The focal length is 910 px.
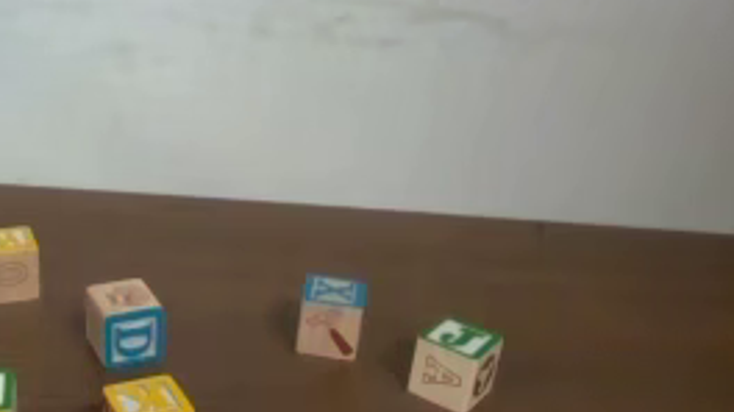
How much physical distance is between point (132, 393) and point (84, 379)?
69 millimetres

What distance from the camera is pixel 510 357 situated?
0.490 metres

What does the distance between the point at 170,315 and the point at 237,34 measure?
0.206 metres

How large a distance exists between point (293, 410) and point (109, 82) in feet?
0.943

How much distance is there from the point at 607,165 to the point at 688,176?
55mm

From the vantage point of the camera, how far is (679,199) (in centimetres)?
67.6

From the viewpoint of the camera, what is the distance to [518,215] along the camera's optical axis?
26.44 inches

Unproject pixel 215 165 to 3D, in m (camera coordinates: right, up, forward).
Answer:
(-0.106, 0.028, 0.627)

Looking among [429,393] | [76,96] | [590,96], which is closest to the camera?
[429,393]

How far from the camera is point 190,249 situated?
559 millimetres

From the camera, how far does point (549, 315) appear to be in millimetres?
539

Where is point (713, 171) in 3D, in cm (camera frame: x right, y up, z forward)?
(22.4, 2.1, 67.1)

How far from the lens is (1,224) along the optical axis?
21.96 inches

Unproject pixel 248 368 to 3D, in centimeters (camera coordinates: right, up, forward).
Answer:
(-5.9, -8.1, 44.4)

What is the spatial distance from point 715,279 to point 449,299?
0.179 metres

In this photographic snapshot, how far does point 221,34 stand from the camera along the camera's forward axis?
1.943ft

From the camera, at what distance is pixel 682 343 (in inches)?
20.84

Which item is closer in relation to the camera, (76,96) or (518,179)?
(76,96)

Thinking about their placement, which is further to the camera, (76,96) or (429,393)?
(76,96)

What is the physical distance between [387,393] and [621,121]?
0.293 m

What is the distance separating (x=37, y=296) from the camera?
1.567 ft

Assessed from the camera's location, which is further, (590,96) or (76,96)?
(590,96)

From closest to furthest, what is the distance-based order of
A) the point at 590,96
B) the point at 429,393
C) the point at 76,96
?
the point at 429,393
the point at 76,96
the point at 590,96
